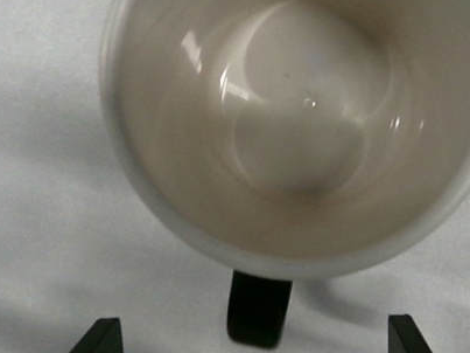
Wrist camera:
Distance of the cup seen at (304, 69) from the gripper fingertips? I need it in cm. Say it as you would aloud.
Ten centimetres.

